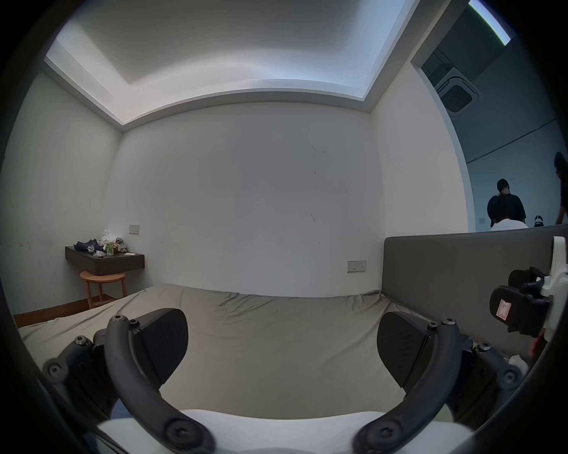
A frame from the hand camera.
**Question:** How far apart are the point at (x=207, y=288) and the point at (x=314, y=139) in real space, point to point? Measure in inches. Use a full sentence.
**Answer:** A straight line from the point at (x=207, y=288) to the point at (x=314, y=139) would be 63.7 inches long.

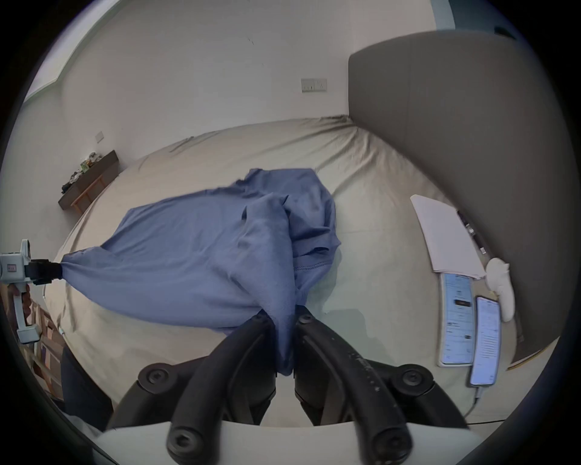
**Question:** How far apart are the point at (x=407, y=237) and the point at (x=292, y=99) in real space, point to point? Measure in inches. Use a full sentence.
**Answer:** A straight line from the point at (x=407, y=237) to the point at (x=292, y=99) would be 47.0 inches long.

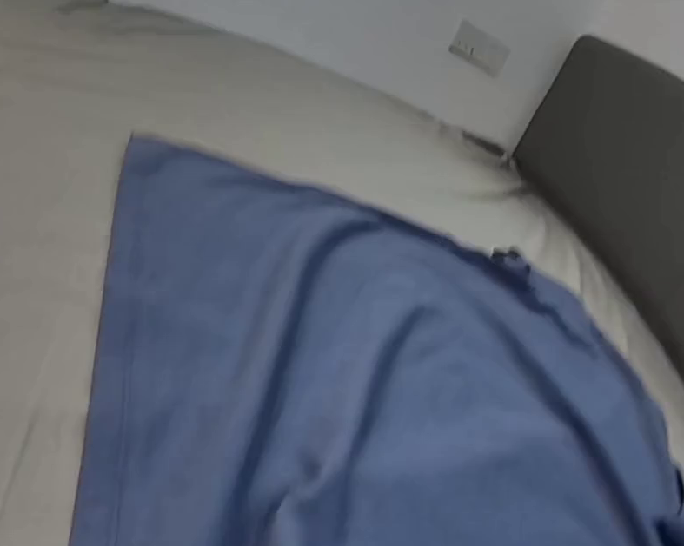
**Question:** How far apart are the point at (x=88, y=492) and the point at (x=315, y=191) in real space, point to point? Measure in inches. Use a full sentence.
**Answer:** A straight line from the point at (x=88, y=492) to the point at (x=315, y=191) would be 15.5 inches long.

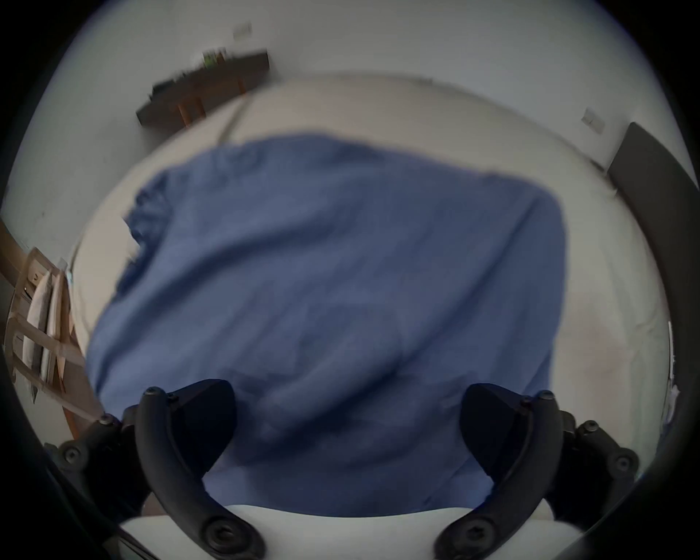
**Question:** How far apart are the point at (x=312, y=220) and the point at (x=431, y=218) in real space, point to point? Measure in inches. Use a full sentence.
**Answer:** A straight line from the point at (x=312, y=220) to the point at (x=431, y=218) would be 4.8 inches long.

